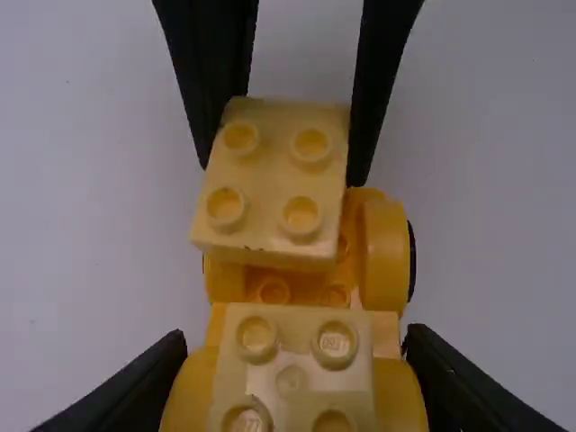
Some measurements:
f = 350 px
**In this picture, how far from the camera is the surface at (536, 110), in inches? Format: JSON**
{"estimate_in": 6.3}

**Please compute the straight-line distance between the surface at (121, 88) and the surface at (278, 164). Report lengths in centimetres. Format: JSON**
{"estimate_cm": 14.5}

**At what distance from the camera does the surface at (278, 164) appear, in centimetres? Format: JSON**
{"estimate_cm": 7.9}

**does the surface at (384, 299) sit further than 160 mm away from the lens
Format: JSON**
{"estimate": false}

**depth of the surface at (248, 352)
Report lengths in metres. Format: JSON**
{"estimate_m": 0.070}

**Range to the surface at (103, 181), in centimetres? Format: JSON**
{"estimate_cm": 14.7}

